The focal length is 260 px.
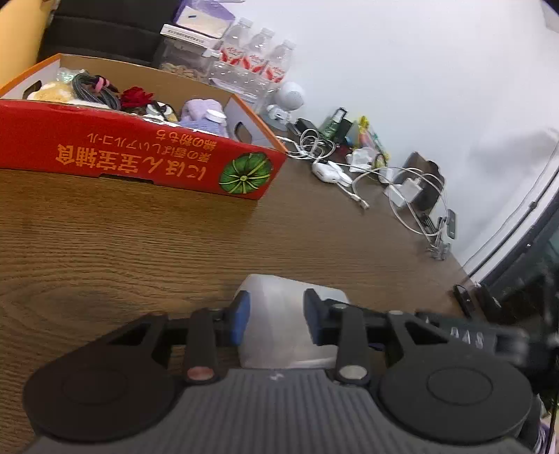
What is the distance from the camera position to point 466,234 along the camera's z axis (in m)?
1.246

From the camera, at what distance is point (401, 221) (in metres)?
0.612

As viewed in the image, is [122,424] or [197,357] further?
[197,357]

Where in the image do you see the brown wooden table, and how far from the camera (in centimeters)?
(104, 237), 16.6 centimeters

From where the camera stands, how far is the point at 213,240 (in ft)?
0.750

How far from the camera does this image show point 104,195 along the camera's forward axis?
0.629 ft

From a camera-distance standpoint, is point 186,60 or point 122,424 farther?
point 186,60

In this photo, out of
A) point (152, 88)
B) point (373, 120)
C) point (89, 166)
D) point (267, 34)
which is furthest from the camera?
point (373, 120)

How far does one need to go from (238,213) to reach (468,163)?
1.556 meters

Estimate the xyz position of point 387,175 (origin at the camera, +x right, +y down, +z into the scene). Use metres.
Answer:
(0.372, -0.196, 0.822)

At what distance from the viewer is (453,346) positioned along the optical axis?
0.195ft

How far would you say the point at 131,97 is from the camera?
29.0 centimetres

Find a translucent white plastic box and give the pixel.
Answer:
(280,315)

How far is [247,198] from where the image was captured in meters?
0.307

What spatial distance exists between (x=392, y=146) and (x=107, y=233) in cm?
105.0

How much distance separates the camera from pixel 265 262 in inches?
9.59

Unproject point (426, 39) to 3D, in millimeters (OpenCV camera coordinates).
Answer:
(520, -682, 612)

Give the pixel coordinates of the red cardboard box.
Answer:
[140, 157]

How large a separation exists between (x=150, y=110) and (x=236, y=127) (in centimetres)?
13.5

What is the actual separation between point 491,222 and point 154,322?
5.423 feet
